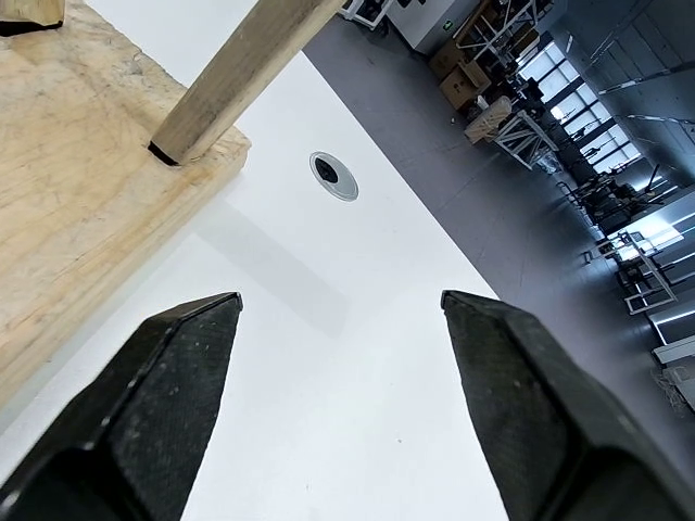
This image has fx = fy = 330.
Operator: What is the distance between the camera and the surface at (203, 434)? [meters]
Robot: Somewhere near 0.078 meters.
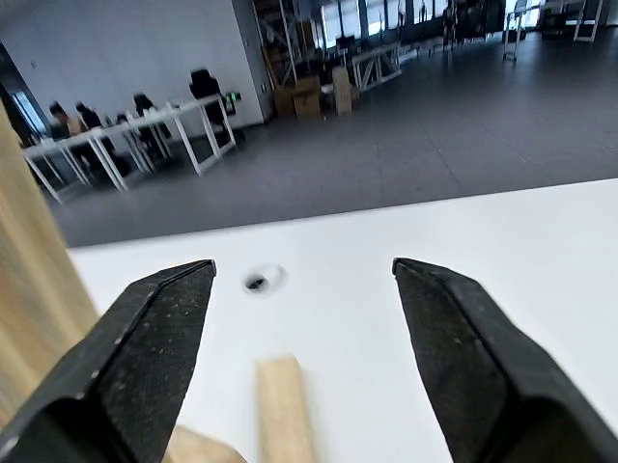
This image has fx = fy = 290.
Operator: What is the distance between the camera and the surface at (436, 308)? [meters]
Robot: Somewhere near 0.071 meters.
